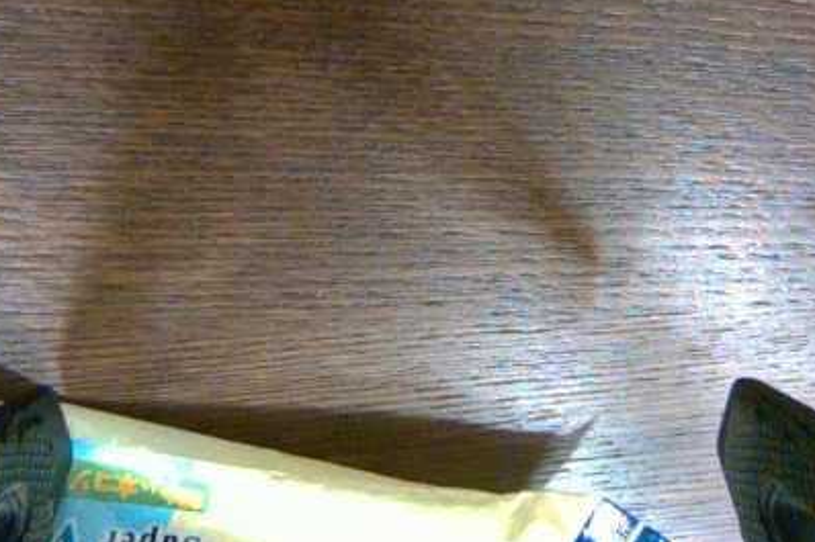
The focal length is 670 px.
[request] Tell me the horizontal and vertical moves to align the end effector with the packet.
[reply] Adjust 34 mm left and 14 mm down.
